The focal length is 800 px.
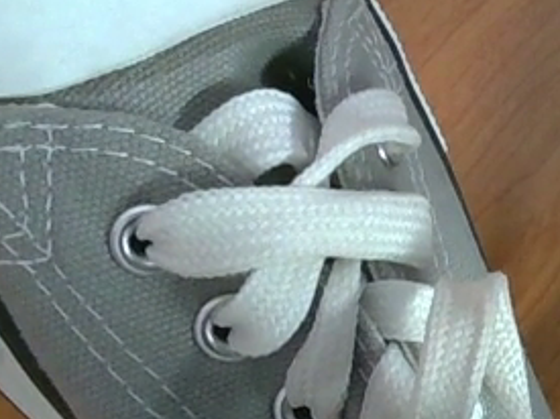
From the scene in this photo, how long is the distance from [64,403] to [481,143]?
11.6 centimetres

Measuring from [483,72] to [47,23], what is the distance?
116 mm

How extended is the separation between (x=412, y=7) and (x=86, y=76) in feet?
0.328

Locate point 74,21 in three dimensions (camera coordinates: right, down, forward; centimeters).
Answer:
(-2.6, -2.4, 10.9)

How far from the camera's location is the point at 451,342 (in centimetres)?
10.0

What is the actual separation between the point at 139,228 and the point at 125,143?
0.011 metres

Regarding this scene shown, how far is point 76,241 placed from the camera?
0.107 metres

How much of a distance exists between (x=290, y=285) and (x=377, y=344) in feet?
0.049

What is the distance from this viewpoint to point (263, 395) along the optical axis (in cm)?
11.3

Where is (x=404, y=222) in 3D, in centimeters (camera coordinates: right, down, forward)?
(1.8, 0.2, 11.2)

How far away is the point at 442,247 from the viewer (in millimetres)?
130

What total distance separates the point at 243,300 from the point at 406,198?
0.027 meters

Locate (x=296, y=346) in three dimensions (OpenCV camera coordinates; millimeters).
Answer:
(3, 19, 112)

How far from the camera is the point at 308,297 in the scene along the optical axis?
0.107 metres

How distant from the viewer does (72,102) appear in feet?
0.353

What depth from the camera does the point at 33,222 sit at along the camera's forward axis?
107 millimetres

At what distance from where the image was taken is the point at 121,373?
108 mm

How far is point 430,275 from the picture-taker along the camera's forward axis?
0.387 ft
